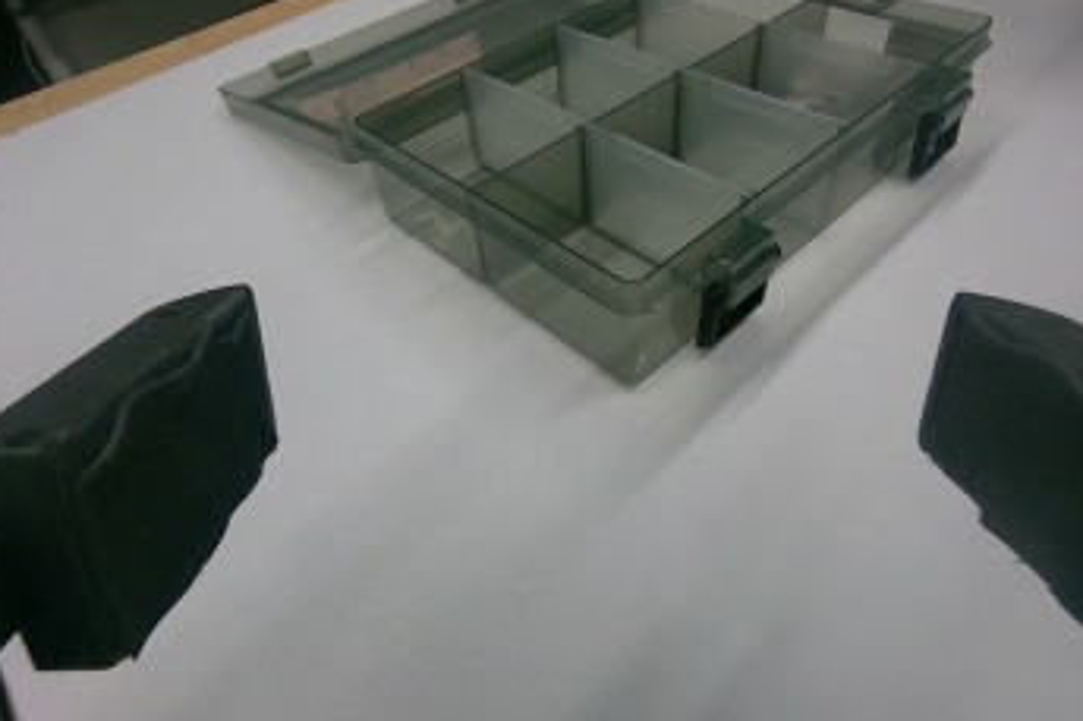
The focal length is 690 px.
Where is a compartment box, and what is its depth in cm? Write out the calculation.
Position in the image: (624, 124)
Endpoints: (420, 236), (972, 13)
Size in the image = sqrt((972 - 420)**2 + (236 - 13)**2) = 595 px
Actual size ~ 21.8 cm
Distance = focal length * actual size / size in the image = 690 * 21.8 / 595 = 25.3 cm
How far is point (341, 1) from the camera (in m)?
0.441
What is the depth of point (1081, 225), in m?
0.228
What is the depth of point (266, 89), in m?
0.339
